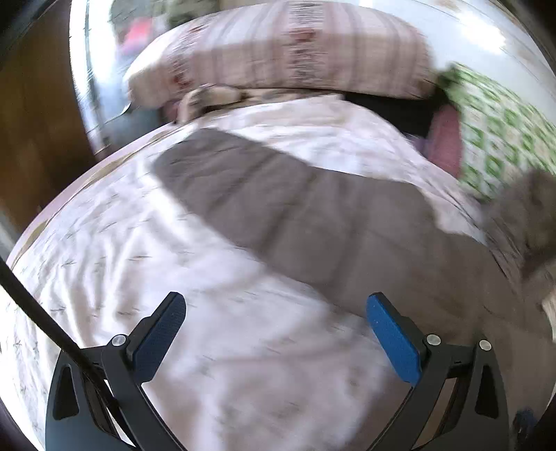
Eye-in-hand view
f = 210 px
Can you tell me whether the surface at (249, 134) or the white floral sheet at (122, 250) is closer to the camera? Reply in plain English.
When the surface at (249, 134) and the white floral sheet at (122, 250) are compared by distance to the camera, the closer is the white floral sheet at (122, 250).
For this image, is the camera closer to the surface at (198, 296) or not, when compared with the striped pillow at (278, 52)?
yes
how far apart the surface at (249, 134) and the striped pillow at (278, 52)
Measure in metres. A rough figure will do. Reply in plain English.
Straight-line distance, the surface at (249, 134) to the striped pillow at (278, 52): 0.19 m.
From the camera, how far is the surface at (387, 369)? Measure in metres. A rough figure will do. Reply in plain English.
The estimated depth of the surface at (387, 369) from the camera is 0.12 m.
Find the distance between the surface at (288, 234) and the camera. Measure in metres. A rough figure will do. Reply in plain English.
The distance between the camera and the surface at (288, 234) comes out to 0.17 m.
Which one is farther, camera-wise: the surface at (214, 209) or the surface at (252, 106)? Reply in plain English.
For the surface at (214, 209) versus the surface at (252, 106), the deeper object is the surface at (252, 106).
